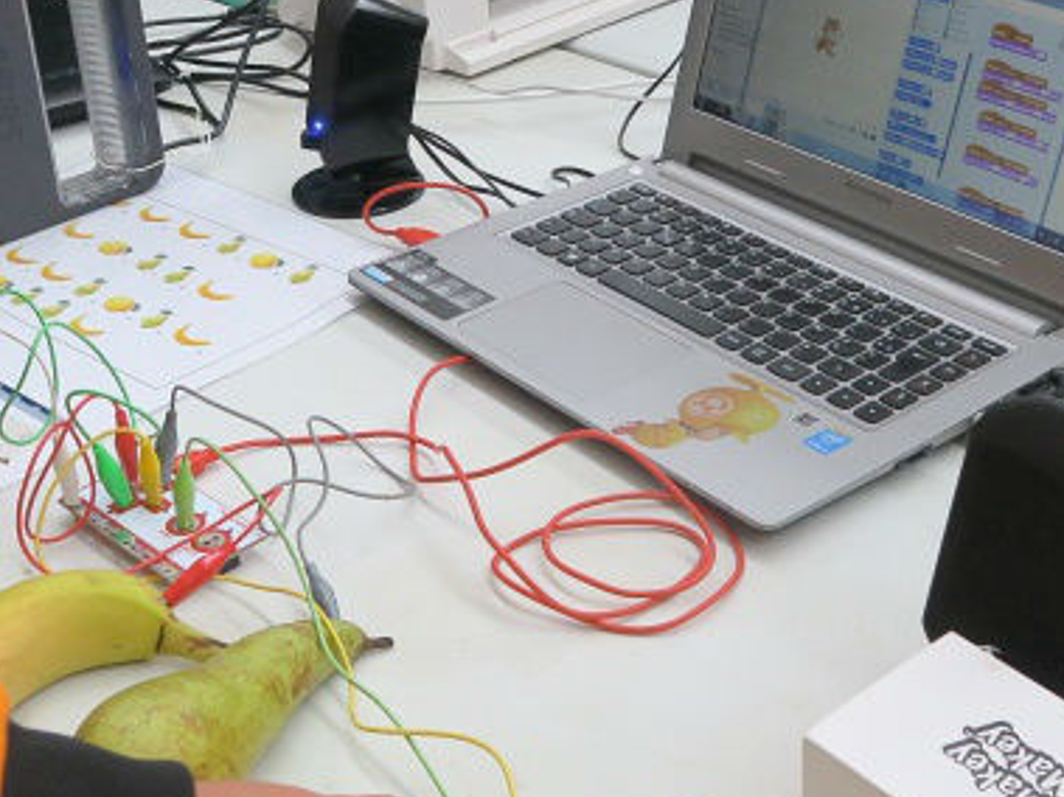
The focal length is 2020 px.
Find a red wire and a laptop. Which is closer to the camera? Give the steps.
Red wire: at (509, 554), depth: about 81.1 cm
Laptop: at (857, 164), depth: about 94.9 cm
Depths: 81.1 < 94.9
Answer: red wire
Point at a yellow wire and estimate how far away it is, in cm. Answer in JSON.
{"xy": [352, 672], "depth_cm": 75.4}
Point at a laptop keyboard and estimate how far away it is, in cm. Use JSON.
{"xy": [762, 304], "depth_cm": 92.3}
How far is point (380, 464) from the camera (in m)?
0.869
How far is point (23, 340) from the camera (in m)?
0.968
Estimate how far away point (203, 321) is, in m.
0.977
